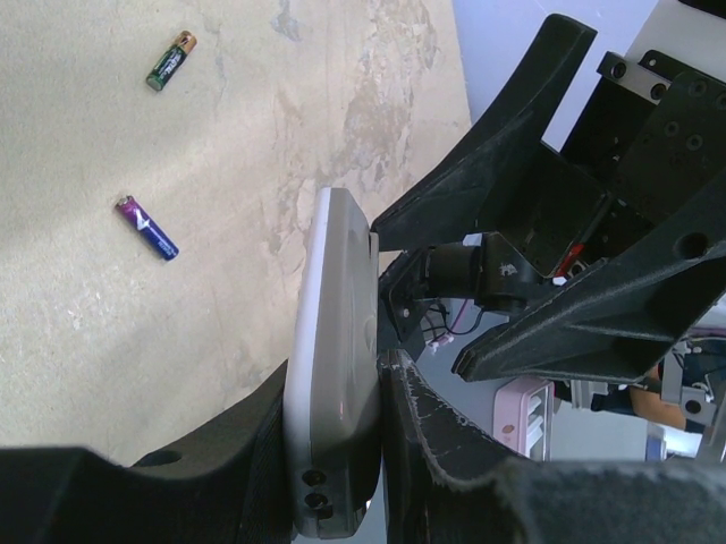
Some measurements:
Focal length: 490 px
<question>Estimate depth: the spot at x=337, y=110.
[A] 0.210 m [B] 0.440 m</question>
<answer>[B]</answer>
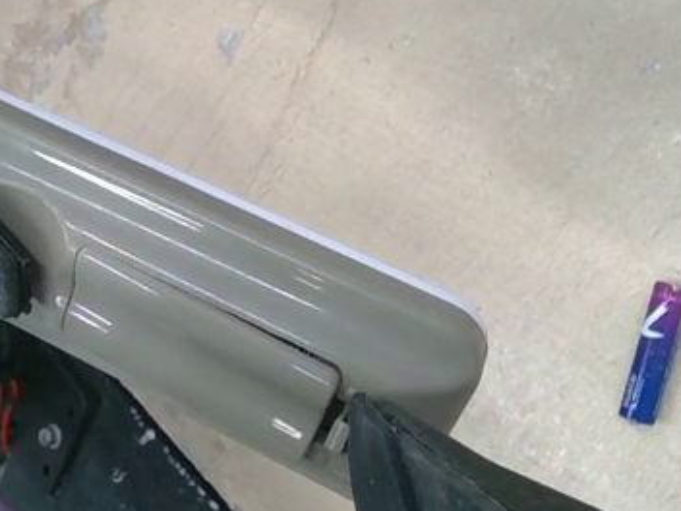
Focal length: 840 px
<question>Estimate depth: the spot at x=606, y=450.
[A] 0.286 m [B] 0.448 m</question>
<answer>[A]</answer>
